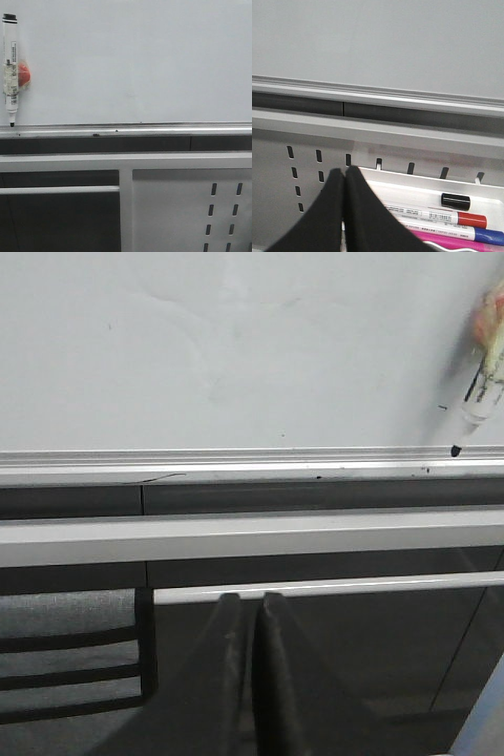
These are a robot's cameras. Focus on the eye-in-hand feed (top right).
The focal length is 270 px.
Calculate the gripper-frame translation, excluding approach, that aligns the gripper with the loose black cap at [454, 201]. In the wrist camera view, aligning the jaws with the loose black cap at [454, 201] takes a move of 13.1 cm right and 14.1 cm down.
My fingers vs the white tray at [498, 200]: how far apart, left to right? The left/right displacement of the white tray at [498, 200] relative to the tool tip is 18.2 cm right.
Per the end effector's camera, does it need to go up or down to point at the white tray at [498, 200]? To point right at the white tray at [498, 200], the image-frame shift for the gripper is down.
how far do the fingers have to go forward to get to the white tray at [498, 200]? The white tray at [498, 200] lies ahead of the gripper tips, along the gripper axis, by 16.5 cm.
